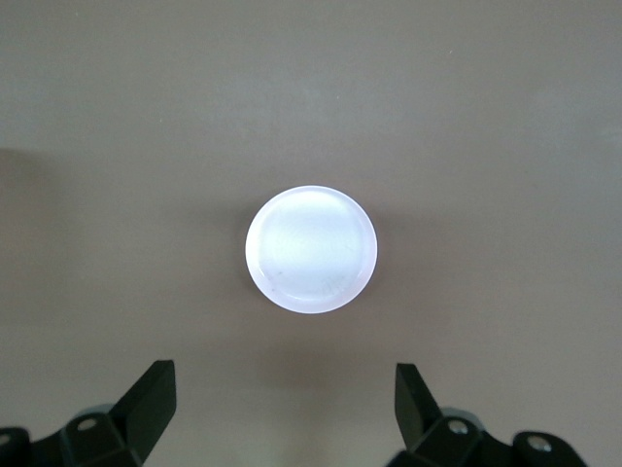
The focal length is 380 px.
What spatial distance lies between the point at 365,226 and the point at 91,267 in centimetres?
40.4

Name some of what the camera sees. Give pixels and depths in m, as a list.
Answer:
- pink plate (312, 249): 0.546 m

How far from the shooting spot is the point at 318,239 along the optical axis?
54.4 centimetres

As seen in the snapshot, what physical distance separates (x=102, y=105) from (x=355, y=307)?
1.491ft

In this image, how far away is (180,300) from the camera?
561mm

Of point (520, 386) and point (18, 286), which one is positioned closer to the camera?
point (18, 286)

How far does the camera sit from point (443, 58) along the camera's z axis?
0.499 m

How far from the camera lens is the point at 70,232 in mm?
538

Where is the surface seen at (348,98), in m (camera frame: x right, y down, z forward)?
(0.047, -0.184, 0.508)

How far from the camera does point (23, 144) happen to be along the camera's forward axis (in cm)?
51.3

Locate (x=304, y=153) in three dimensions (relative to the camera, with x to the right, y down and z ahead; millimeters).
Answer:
(-12, -113, 521)

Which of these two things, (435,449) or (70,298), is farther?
(70,298)

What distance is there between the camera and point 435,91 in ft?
1.665

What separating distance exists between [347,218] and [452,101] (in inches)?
8.41

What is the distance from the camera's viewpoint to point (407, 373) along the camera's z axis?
137 millimetres

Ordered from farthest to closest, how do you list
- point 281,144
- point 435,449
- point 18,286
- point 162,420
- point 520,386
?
point 520,386
point 18,286
point 281,144
point 162,420
point 435,449

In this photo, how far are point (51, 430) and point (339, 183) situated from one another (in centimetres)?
60.4

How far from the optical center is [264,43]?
492 millimetres
